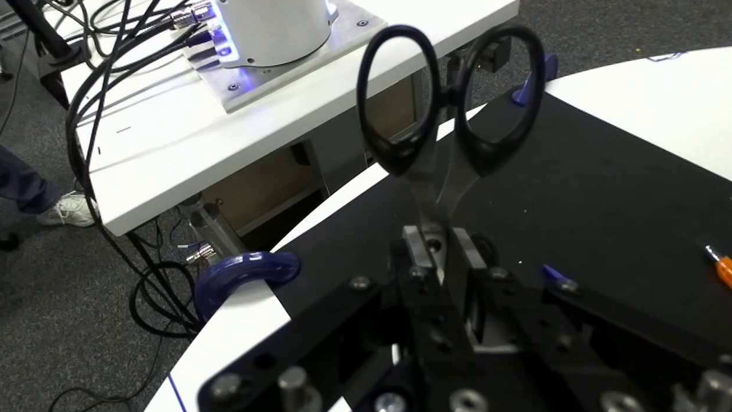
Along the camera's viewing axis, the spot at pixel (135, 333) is 1.168m out.
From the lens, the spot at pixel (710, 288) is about 0.304m away.
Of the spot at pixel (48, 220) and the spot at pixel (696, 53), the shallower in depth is the spot at pixel (696, 53).
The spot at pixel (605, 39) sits 1.702m from the camera.
